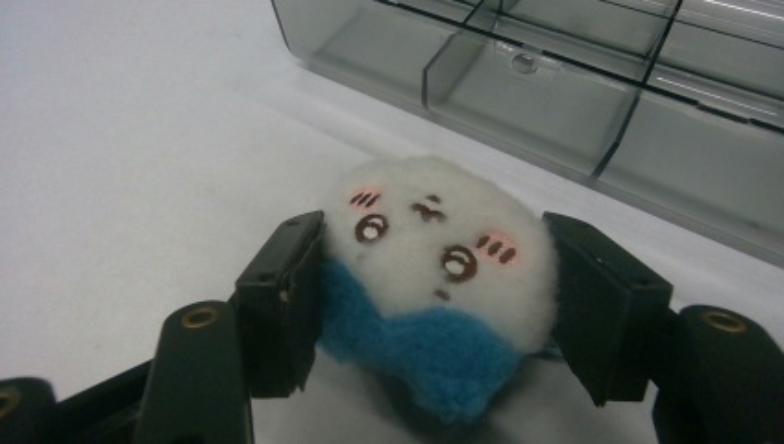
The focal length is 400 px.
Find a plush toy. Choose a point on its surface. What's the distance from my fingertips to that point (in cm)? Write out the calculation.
Where the fingertips would meet: pixel (423, 245), depth ≈ 11.2 cm
Plush toy: pixel (439, 269), depth ≈ 7.3 cm
Forward = object depth - fingertip depth = 7.3 - 11.2 = -3.9 cm
Right of the fingertips ≈ 0.0 cm
Down from the fingertips ≈ 0.2 cm
Straight-line distance = √(forward² + right² + down²) = √((-3.9)² + 0.0² + 0.2²) = 3.9 cm
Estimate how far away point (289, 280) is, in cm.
6.9
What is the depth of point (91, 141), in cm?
15.1
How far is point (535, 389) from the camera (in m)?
0.102
